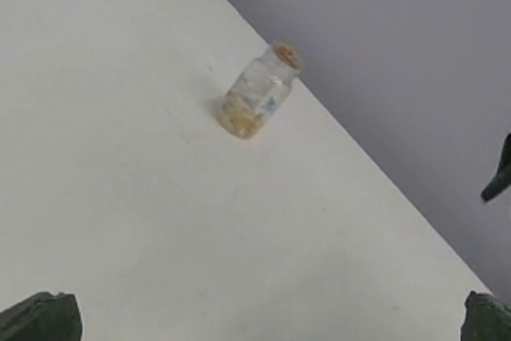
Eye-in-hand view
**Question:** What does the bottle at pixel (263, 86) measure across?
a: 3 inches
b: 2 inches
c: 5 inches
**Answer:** b

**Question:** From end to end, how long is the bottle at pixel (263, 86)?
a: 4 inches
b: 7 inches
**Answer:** a

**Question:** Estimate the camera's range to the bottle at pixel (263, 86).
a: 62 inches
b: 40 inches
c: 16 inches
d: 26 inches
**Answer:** d

